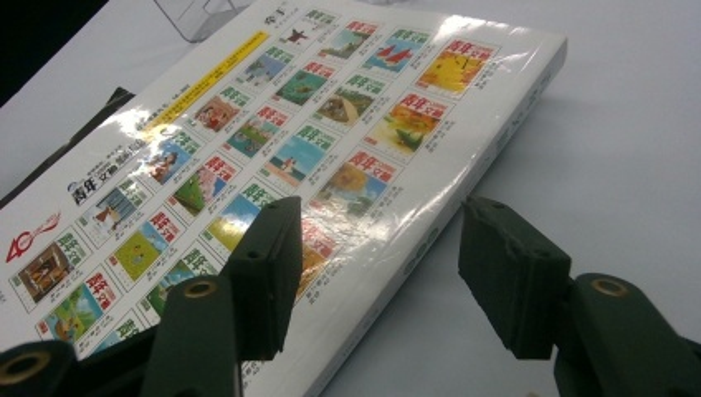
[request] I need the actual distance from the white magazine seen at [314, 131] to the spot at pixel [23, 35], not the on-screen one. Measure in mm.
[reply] 1402 mm
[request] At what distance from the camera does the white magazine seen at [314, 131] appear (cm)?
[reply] 19.5 cm
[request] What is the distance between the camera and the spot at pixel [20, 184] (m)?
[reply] 0.297 m
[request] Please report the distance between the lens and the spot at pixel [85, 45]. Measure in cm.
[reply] 47.5 cm
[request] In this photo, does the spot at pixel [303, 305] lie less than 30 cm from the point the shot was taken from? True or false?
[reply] True
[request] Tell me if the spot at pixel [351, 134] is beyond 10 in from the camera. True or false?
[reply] False
